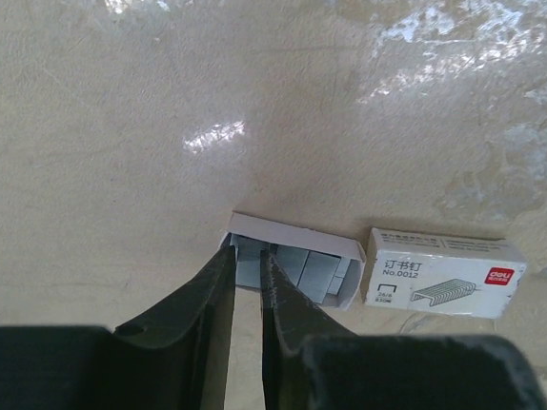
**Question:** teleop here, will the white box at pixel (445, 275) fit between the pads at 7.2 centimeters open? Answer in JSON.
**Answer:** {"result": true}

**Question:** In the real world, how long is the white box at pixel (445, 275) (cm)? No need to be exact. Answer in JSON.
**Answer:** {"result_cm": 6}

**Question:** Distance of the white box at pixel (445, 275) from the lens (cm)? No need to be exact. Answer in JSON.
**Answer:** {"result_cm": 14}

